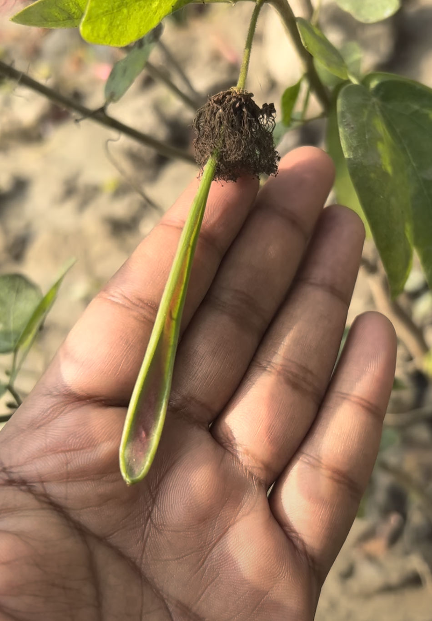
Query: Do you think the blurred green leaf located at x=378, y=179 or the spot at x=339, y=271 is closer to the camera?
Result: Of the blurred green leaf located at x=378, y=179 and the spot at x=339, y=271, the camera is closer to the blurred green leaf located at x=378, y=179.
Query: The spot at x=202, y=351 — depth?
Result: The depth at the spot at x=202, y=351 is 28.2 centimetres.
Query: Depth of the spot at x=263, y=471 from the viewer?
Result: The spot at x=263, y=471 lies at roughly 27.9 centimetres from the camera.
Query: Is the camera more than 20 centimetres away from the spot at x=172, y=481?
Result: yes
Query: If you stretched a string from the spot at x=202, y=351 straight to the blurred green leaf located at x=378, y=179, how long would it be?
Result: The segment joining the spot at x=202, y=351 and the blurred green leaf located at x=378, y=179 has a length of 8.5 centimetres.
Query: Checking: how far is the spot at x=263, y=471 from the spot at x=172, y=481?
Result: The real-world distance between the spot at x=263, y=471 and the spot at x=172, y=481 is approximately 3.2 centimetres.
